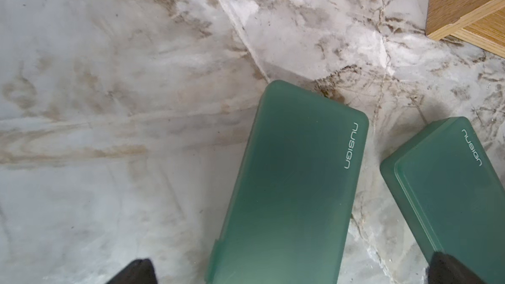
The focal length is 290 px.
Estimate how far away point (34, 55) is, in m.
0.152
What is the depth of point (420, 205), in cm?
17.9
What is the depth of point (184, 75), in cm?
17.4
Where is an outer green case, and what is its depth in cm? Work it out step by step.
Location: (276, 257)
Edge pixels: (226, 215), (344, 243)
Size in pixels = √((344 − 226)² + (243 − 215)²) = 121 px
Actual size ≈ 6.7 cm
Depth = focal length × actual size ÷ size in pixels = 290 × 6.7 ÷ 121 = 16.1 cm
